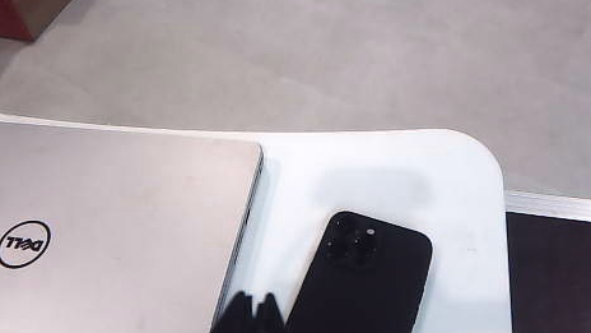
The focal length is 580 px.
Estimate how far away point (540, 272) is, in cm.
59.8
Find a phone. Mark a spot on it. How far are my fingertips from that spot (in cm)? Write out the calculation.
Where the fingertips would meet: pixel (257, 318), depth ≈ 9.6 cm
Phone: pixel (353, 314), depth ≈ 39.2 cm
Forward = object depth - fingertip depth = 39.2 - 9.6 = 29.6 cm
Right of the fingertips ≈ 3.7 cm
Down from the fingertips ≈ 11.3 cm
Total distance = √(forward² + right² + down²) = √(29.6² + 3.7² + 11.3²) = 31.9 cm
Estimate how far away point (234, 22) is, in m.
1.729
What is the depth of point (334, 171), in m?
0.487
